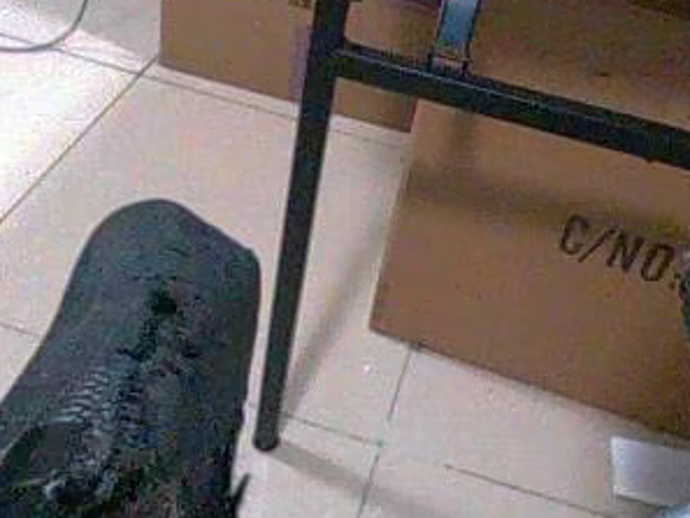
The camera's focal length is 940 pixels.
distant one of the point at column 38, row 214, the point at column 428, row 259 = point at column 38, row 214
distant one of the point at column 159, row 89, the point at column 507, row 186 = point at column 159, row 89
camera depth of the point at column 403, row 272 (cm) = 103.2
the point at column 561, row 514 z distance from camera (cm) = 96.8
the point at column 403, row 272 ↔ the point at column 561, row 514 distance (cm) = 29.5
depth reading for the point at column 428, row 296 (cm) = 103.8
